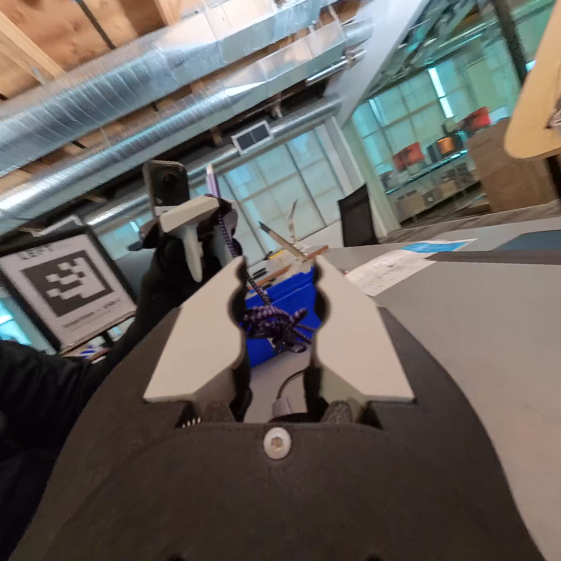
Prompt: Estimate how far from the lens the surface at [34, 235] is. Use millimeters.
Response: 4122 millimeters

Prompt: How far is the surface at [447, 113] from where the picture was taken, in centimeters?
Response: 478.2 centimeters

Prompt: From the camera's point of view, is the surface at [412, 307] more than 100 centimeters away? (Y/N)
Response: N

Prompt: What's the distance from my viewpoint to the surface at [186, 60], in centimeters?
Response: 224.3 centimeters

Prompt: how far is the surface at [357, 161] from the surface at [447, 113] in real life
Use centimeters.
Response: 197.4 centimeters

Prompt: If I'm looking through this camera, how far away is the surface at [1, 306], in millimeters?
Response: 3792 millimeters

